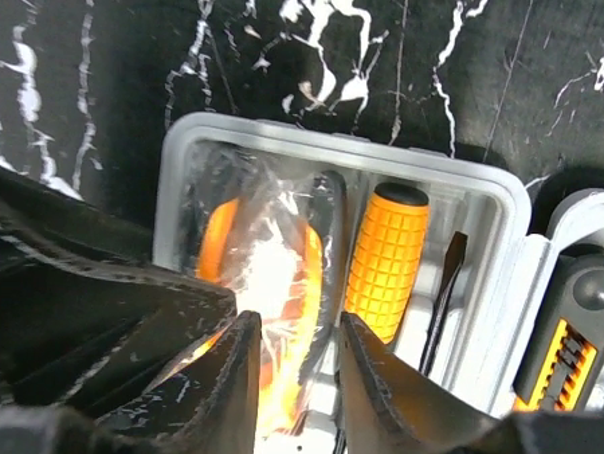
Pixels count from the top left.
Question: 11 inches — is the point at column 282, row 187 closer than that to the camera?
Answer: Yes.

Question: How much distance separates the camera from the point at column 603, row 137, in inches? Leave out the unit.
Answer: 6.8

Question: Work out how far the point at column 603, row 137 is from the point at column 576, row 204. I need it in inches. Leave out the unit.
Answer: 1.3

Question: Measure how far the point at column 169, row 137 and the point at column 282, row 187 are from each other. I need it in inches. Leave out the unit.
Answer: 1.6

Question: Please verify whether the lens is less than 3.6 inches from the point at column 94, row 364.
Answer: No.

